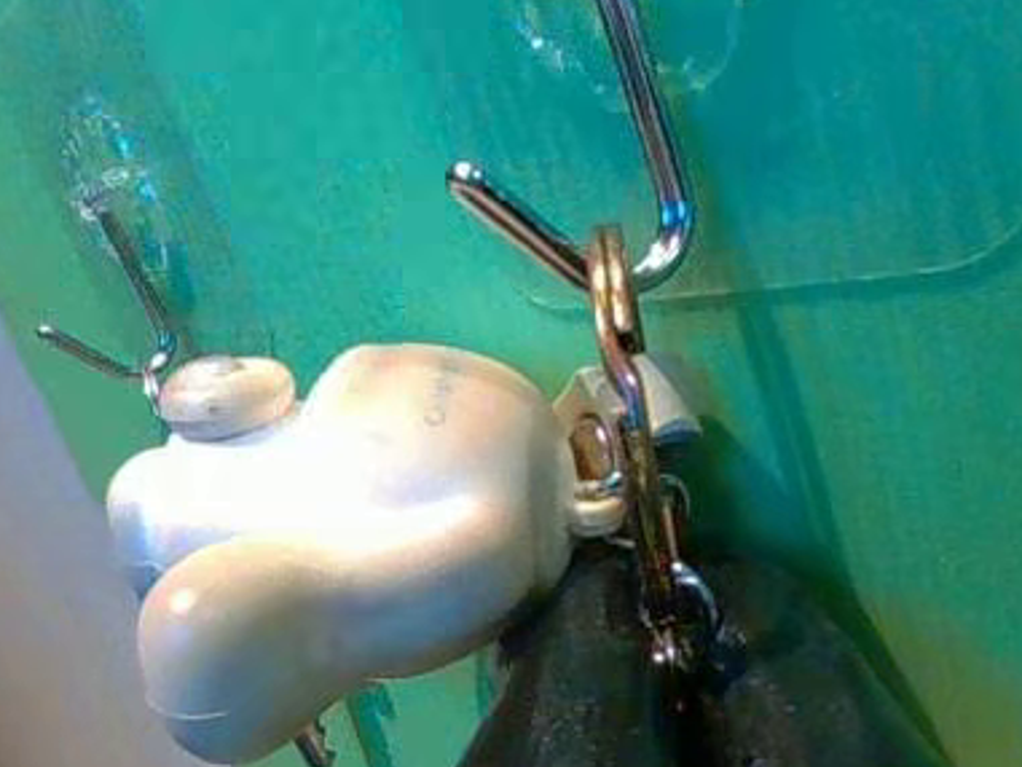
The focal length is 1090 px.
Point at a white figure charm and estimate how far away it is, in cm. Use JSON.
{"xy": [339, 537], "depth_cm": 8.3}
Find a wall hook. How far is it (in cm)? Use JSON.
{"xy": [645, 127], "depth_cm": 8.4}
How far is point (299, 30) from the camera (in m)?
0.11
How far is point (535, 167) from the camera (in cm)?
9.9
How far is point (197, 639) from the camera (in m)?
0.08
